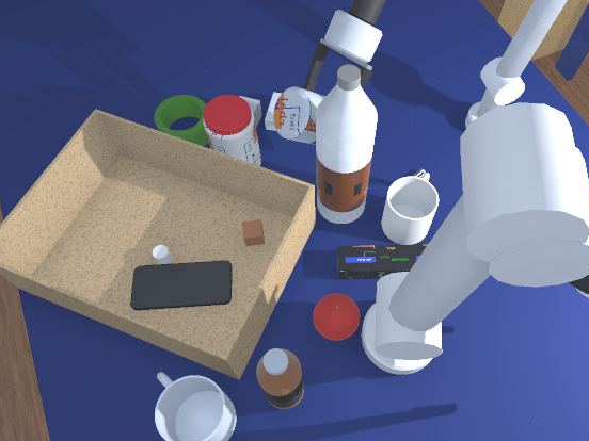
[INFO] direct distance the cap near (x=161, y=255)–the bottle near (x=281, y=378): 33.7 cm.
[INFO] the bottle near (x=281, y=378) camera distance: 62.0 cm.
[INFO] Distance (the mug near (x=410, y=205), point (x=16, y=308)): 157.9 cm.
